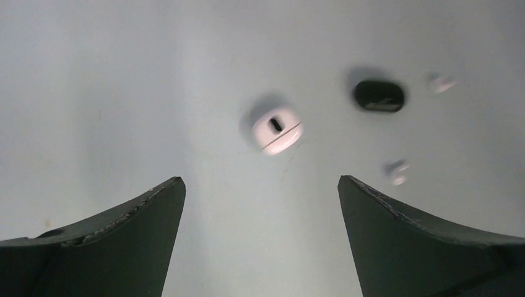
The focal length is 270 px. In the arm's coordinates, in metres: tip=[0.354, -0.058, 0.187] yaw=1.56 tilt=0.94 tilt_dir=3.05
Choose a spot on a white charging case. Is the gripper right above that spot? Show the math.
White charging case: at (278, 128)
Spot straight below the gripper: (248, 174)
Offset right in the picture ≈ 0.032 m
Offset up in the picture ≈ 0.051 m
Picture right, in the arm's axes = (cos(yaw), sin(yaw)) = (cos(1.56), sin(1.56)) = (0.011, 1.000)
Picture up, in the arm's axes = (-sin(yaw), cos(yaw)) = (-1.000, 0.011)
Move = offset right × picture right + offset up × picture up = 0.032 × (0.011, 1.000) + 0.051 × (-1.000, 0.011) = (-0.051, 0.033) m
New position = tip + move = (0.354, -0.058) + (-0.051, 0.033) = (0.303, -0.025) m
Length of the move = √((-0.051)² + 0.033²) = 0.061 m
Lined up (within 0.02 m)? 0.061 ≥ 0.02, so no
